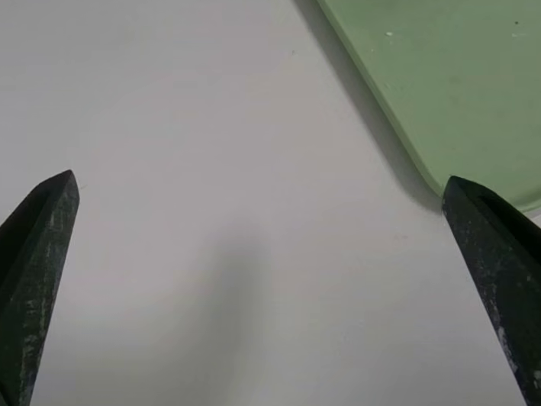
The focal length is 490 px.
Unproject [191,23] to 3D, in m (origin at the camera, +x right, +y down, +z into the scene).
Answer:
(-0.041, -0.094, 0.254)

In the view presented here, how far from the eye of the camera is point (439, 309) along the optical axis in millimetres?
214

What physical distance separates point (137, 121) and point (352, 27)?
117mm

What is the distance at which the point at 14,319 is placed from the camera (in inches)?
3.07

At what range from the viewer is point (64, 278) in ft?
0.687

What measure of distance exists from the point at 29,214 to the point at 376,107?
184mm

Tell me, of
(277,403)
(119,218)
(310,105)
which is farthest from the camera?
(310,105)

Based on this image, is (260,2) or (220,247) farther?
(260,2)

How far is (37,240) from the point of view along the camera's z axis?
0.090m

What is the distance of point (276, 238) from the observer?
0.722 ft

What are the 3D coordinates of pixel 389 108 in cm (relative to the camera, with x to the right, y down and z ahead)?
(5.3, -4.3, 23.0)

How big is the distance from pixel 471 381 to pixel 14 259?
0.611 feet

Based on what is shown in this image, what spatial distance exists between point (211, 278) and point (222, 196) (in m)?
0.038

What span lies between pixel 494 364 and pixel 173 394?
0.431 feet

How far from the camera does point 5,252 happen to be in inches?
3.36

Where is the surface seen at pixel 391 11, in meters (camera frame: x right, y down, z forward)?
(0.060, -0.097, 0.257)

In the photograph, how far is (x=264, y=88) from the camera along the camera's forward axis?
0.243 meters

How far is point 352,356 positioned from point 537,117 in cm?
14.2

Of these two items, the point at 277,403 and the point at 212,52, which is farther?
the point at 212,52

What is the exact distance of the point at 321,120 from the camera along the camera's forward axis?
0.784 ft

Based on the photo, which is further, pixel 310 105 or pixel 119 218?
pixel 310 105

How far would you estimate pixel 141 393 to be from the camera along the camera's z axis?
19.7cm

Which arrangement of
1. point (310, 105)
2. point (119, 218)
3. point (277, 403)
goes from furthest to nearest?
point (310, 105) > point (119, 218) > point (277, 403)
